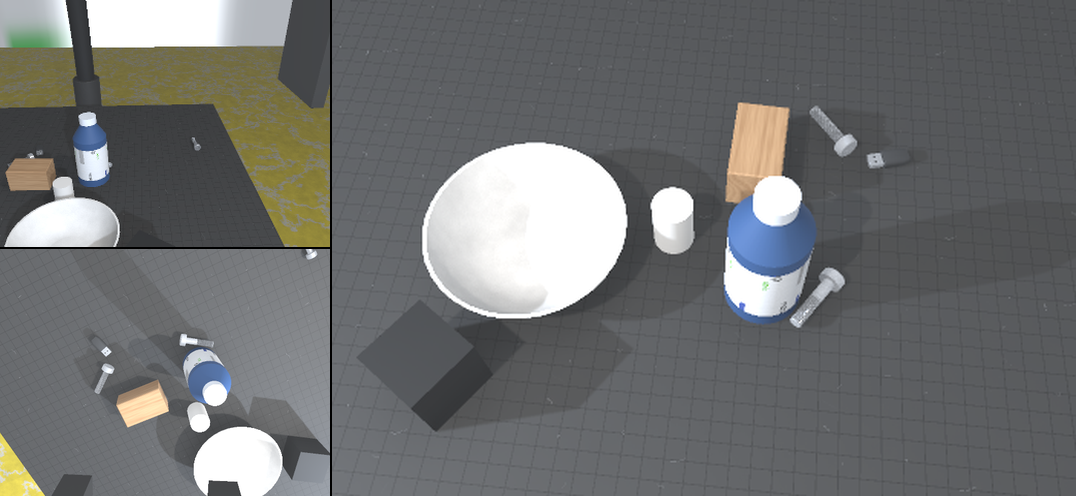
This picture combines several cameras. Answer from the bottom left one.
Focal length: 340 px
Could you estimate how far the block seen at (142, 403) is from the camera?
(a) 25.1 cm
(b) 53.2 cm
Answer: b
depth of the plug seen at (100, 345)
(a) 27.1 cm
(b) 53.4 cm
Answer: b
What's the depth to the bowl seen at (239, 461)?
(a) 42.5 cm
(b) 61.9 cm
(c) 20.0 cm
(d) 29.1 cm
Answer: b
